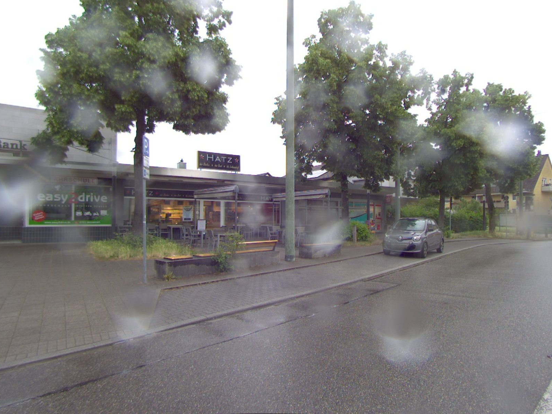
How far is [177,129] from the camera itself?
53.2ft

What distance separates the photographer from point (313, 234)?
1712 centimetres

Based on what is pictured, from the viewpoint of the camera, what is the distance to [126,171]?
57.9ft

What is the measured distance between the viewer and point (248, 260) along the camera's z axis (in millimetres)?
9944

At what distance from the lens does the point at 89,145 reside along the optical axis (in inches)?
559

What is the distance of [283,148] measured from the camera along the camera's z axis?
11.6 metres

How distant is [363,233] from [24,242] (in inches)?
669

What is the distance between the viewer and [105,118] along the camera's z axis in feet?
38.8

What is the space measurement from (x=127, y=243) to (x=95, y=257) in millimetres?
1972

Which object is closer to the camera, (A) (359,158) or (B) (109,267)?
(B) (109,267)

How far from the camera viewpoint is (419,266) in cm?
1082

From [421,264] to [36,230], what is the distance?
56.8 ft

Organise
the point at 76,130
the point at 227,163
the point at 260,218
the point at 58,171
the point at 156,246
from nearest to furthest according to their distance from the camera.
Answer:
the point at 76,130
the point at 156,246
the point at 58,171
the point at 227,163
the point at 260,218

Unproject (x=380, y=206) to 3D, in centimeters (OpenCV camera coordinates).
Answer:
(925, -6, 3037)

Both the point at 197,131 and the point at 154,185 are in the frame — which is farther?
the point at 154,185

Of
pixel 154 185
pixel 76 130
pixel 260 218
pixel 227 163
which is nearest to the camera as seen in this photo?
pixel 76 130

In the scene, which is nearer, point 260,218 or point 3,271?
point 3,271

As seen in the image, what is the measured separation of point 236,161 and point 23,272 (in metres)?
14.2

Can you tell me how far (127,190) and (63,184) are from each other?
15.9ft

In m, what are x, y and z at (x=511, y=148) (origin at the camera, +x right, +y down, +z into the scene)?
(18.04, -4.33, 26.47)

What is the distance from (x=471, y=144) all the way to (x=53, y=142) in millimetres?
23378

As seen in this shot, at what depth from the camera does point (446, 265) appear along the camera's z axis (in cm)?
1097

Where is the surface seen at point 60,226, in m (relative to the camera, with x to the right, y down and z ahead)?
(-10.88, 0.95, 16.92)
